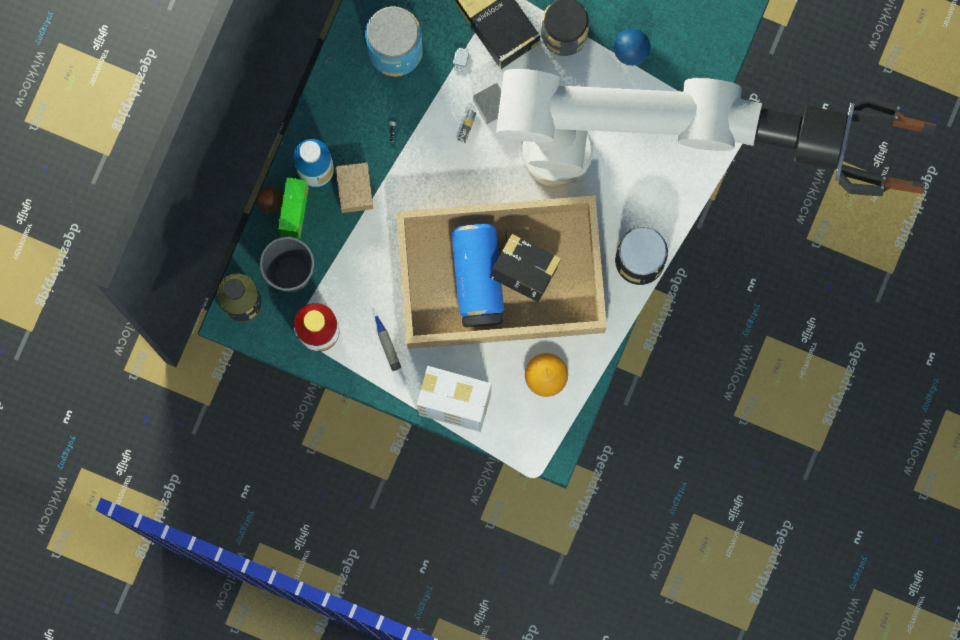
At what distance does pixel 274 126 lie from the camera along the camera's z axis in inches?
233.19

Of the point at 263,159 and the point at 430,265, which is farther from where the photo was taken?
the point at 263,159

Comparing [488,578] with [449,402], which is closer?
[449,402]

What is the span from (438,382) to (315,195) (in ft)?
1.305

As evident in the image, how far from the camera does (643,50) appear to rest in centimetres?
514.4

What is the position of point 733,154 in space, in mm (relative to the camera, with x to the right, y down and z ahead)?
(387, -253, 5174)

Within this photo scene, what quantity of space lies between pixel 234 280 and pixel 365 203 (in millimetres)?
265

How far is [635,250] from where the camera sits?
16.545 feet

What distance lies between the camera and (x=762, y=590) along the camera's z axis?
5.898m

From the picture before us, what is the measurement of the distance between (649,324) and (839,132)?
1.202 metres

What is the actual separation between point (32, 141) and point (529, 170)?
1221 mm

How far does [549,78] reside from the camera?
4.791 m

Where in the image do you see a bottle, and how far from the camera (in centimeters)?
(317, 327), 501.1 centimeters

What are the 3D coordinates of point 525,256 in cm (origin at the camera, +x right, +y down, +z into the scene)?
(6.8, -9.5, 507.9)

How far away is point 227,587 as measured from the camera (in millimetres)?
5902

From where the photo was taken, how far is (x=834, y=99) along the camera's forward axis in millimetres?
6002

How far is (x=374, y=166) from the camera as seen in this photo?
5176mm
